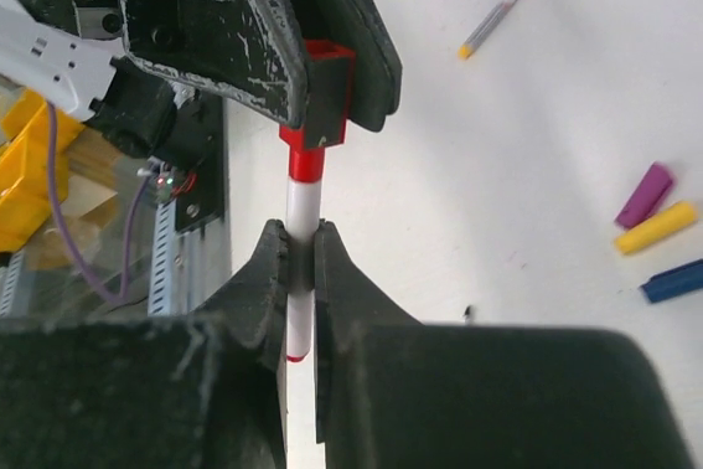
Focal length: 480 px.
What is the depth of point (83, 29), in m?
0.15
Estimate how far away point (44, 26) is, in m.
0.42
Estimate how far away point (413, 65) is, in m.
0.43
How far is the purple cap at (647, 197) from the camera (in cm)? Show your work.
Physical span ≈ 4.0 cm
Opposite edges: (627, 228), (666, 169)
Span in the image = √((666 − 627)² + (228 − 169)²) = 71 px
Depth = focal length × physical span / span in the image = 480 × 4.0 / 71 = 27.0 cm
